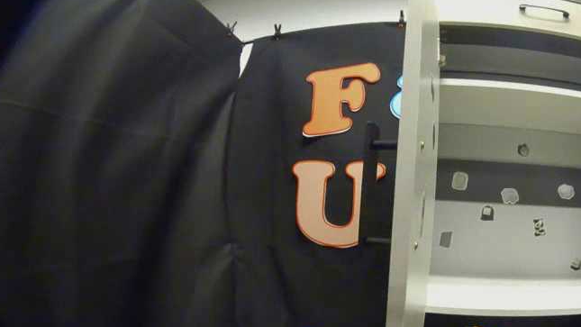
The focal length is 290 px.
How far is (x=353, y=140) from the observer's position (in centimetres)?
105.4

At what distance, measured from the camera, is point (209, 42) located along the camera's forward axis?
127.7cm

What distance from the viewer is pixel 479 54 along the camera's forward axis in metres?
0.60

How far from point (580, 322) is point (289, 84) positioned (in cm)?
147.0

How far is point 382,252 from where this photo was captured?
925 mm

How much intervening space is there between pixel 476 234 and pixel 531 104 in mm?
390

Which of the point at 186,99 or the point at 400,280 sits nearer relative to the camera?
the point at 400,280

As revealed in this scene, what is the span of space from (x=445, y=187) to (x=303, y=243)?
2.044ft

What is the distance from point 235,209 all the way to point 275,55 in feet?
2.80

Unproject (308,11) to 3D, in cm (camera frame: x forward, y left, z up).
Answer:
(142.5, -1.2, 96.6)

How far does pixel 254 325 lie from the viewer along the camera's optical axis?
1.01 metres

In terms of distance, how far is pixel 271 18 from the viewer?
60.19 inches

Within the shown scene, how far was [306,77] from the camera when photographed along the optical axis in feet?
4.09

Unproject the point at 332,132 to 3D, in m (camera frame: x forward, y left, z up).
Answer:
(1.105, -0.159, 0.135)

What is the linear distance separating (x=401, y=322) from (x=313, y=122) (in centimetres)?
103.0

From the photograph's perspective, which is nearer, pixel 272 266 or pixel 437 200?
pixel 437 200

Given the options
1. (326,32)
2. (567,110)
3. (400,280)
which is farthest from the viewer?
(326,32)

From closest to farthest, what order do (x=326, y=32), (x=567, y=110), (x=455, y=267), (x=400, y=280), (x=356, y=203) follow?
1. (x=400, y=280)
2. (x=567, y=110)
3. (x=455, y=267)
4. (x=356, y=203)
5. (x=326, y=32)

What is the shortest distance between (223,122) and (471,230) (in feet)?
3.60

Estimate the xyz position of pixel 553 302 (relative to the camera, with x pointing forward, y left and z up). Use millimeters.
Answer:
(282, -434, -269)

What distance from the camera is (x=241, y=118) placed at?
1332mm

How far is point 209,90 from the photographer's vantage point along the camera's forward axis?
1.25 m

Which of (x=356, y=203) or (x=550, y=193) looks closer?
(x=550, y=193)
